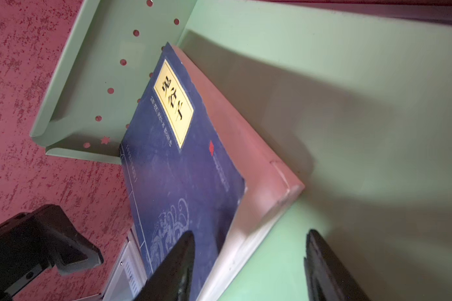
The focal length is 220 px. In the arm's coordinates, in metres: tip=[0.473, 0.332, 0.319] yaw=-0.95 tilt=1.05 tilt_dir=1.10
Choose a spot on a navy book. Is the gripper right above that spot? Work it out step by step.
Navy book: at (185, 184)
Spot straight below the gripper: (282, 242)
Error right in the picture: about -0.057 m
Error up in the picture: about 0.030 m
Picture right, in the arm's axes = (cos(yaw), sin(yaw)) = (cos(-0.95), sin(-0.95)) = (0.582, -0.813)
Picture up, in the arm's axes = (-sin(yaw), cos(yaw)) = (0.813, 0.582)
Move = error right * picture right + error up * picture up = -0.057 * (0.582, -0.813) + 0.030 * (0.813, 0.582) = (-0.009, 0.064) m
Target = tip + move = (0.473, 0.332) + (-0.009, 0.064) = (0.464, 0.396) m
Distance to move = sqrt((-0.009)^2 + 0.064^2) = 0.065 m
Lined up (within 0.02 m)? 0.065 >= 0.02, so no
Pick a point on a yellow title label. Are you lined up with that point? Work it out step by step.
Yellow title label: at (170, 91)
Spot straight below the gripper: (282, 242)
Error right in the picture: about -0.090 m
Error up in the picture: about 0.108 m
Picture right, in the arm's axes = (cos(yaw), sin(yaw)) = (cos(-0.95), sin(-0.95)) = (0.582, -0.813)
Picture up, in the arm's axes = (-sin(yaw), cos(yaw)) = (0.813, 0.582)
Move = error right * picture right + error up * picture up = -0.090 * (0.582, -0.813) + 0.108 * (0.813, 0.582) = (0.035, 0.136) m
Target = tip + move = (0.473, 0.332) + (0.035, 0.136) = (0.508, 0.468) m
Distance to move = sqrt(0.035^2 + 0.136^2) = 0.140 m
Lined up (within 0.02 m)? 0.140 >= 0.02, so no
